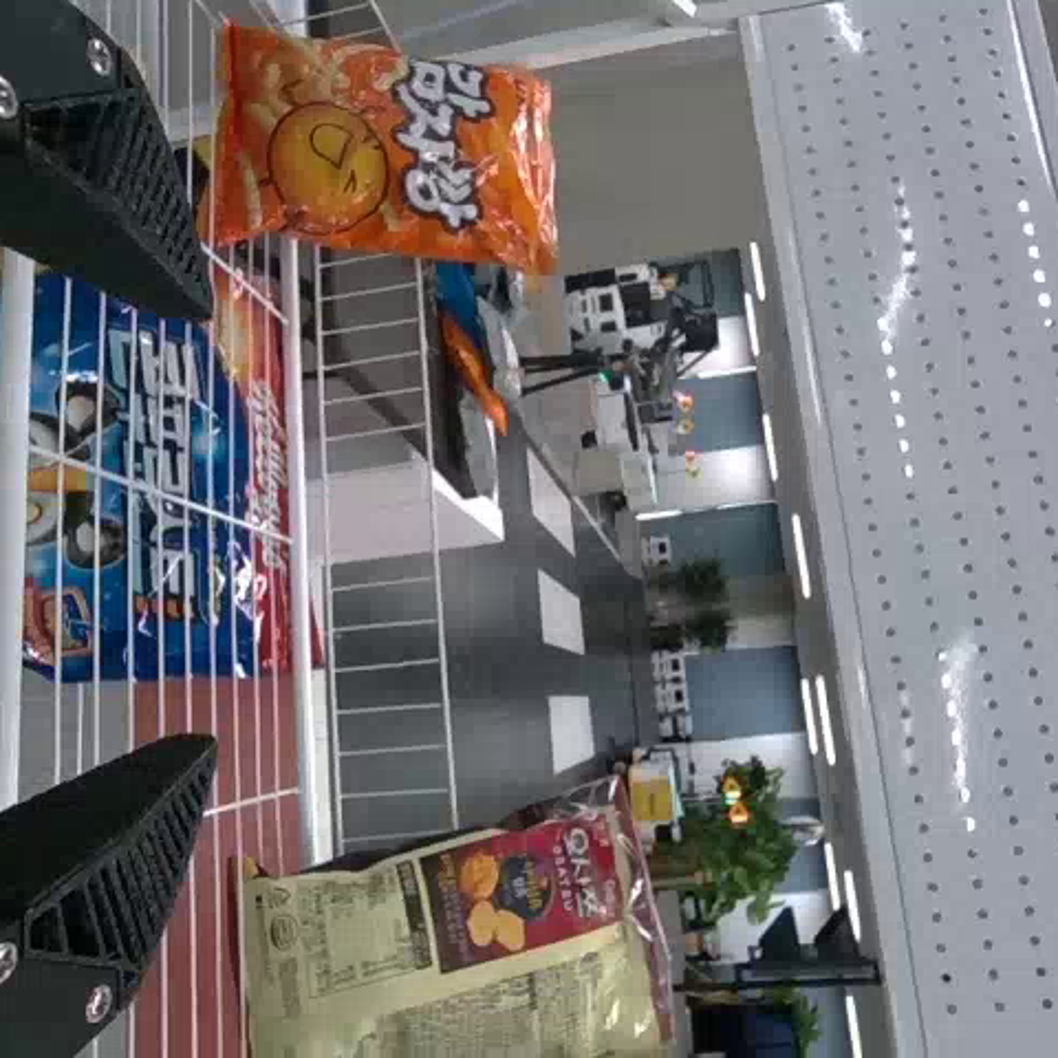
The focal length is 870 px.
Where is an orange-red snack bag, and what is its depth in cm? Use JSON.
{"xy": [351, 144], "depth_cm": 54.1}
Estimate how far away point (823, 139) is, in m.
0.57
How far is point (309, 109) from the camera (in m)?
0.54
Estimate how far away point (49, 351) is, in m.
0.52
